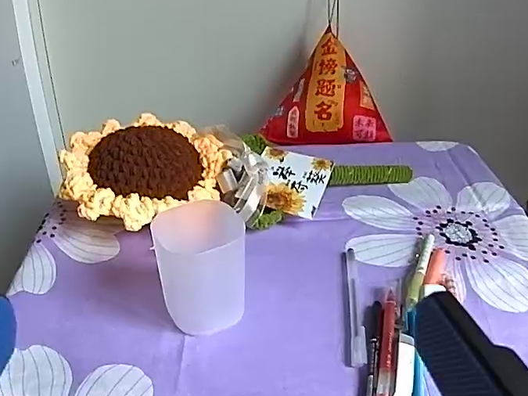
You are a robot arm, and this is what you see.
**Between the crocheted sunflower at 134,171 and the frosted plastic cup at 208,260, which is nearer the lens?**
The frosted plastic cup

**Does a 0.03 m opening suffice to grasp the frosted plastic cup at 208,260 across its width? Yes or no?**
No

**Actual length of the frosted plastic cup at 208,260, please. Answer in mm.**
114 mm

